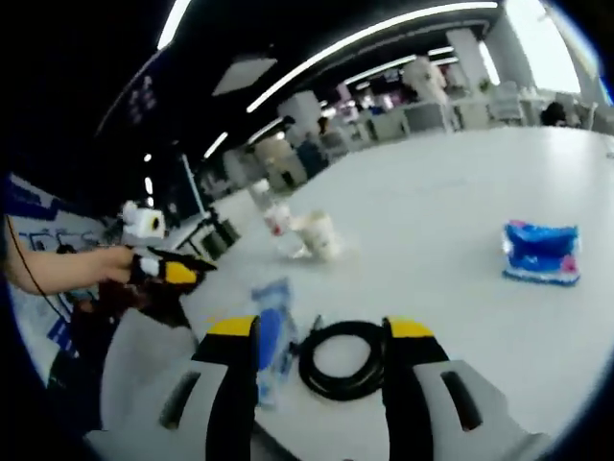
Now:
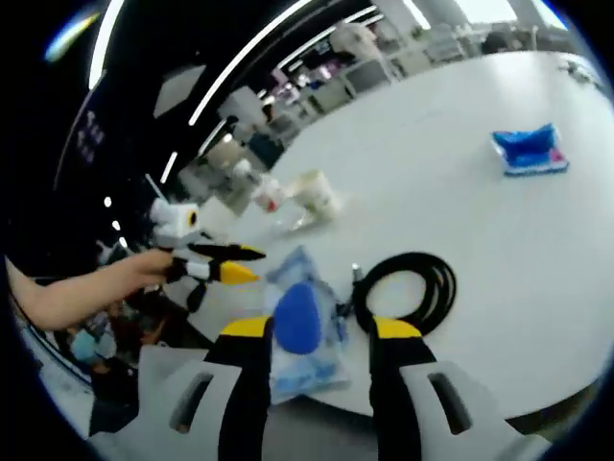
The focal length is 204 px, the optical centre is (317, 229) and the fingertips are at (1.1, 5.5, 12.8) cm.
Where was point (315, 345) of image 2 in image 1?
[261, 366]
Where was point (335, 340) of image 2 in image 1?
[277, 370]
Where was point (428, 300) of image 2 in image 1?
[362, 372]
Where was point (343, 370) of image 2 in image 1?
[274, 396]
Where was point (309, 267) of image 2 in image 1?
[286, 299]
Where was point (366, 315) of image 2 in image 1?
[309, 363]
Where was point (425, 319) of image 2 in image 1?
[357, 385]
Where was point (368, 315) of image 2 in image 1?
[311, 363]
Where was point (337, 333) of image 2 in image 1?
[281, 365]
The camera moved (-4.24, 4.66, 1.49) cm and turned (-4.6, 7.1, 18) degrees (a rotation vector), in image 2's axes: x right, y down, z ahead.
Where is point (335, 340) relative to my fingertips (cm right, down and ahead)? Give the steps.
In image 1: (277, 370)
Lens distortion: noticeable, but triangulation still works here
With the camera's turn undone = (277, 370) rotated by (4.6, -7.1, -18) degrees = (295, 358)
Disparity in x = 295 - 335 = -40 px
Pixels from centre = 295 - 317 = -22 px
Depth = (focal length × move right - pixels from centre × move ahead) / disparity = (204 × (-4.24) - (-22) × 1.49) / (-40) = (-864.96 - (-32.78)) / (-40) = -832.18 / (-40) = 20.8 cm
Right of the camera ≈ 2.0 cm
Down from the camera ≈ 12.6 cm
Offset = (right, down, depth) - fingertips = (2.0, 12.6, 20.8) - (1.1, 5.5, 12.8) = (0.9, 7.1, 8.0) cm
Between the fingers? no
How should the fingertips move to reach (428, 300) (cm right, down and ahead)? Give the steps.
In image 1: (362, 372)
Lens distortion: noticeable, but triangulation still works here
With the camera's turn undone = (362, 372) rotated by (4.6, -7.1, -18) degrees = (371, 330)
Disparity in x = 371 - 428 = -57 px
Pixels from centre = 371 - 317 = 54 px
Depth = (focal length × move right - pixels from centre × move ahead) / disparity = (204 × (-4.24) - 54 × 1.49) / (-57) = (-864.96 - 80.46) / (-57) = -945.42 / (-57) = 16.6 cm
Right of the camera ≈ 10.5 cm
Down from the camera ≈ 6.7 cm
Offset = (right, down, depth) - fingertips = (10.5, 6.7, 16.6) - (1.1, 5.5, 12.8) = (9.4, 1.2, 3.8) cm
Between the fingers? no
